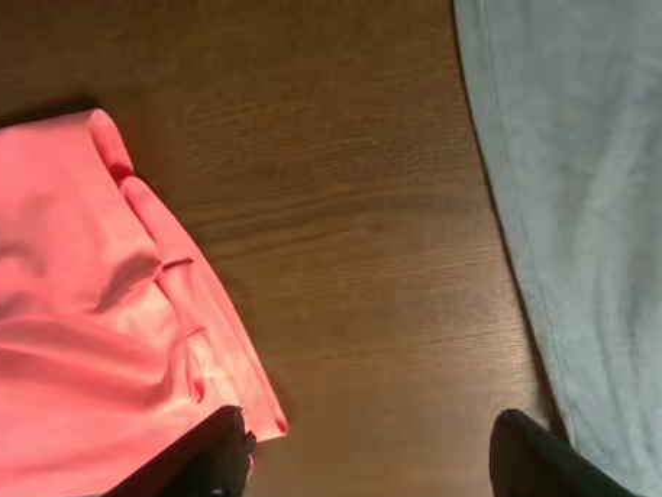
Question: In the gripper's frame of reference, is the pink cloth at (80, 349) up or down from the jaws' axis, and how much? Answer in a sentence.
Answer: You'd move 0.071 m down.

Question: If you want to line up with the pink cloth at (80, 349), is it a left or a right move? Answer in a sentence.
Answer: The answer is left.

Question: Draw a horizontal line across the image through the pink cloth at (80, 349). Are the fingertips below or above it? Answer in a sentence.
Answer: In the image, the fingertips are below the pink cloth at (80, 349).

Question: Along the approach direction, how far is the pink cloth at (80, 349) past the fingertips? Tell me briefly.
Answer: 0.126 m more.

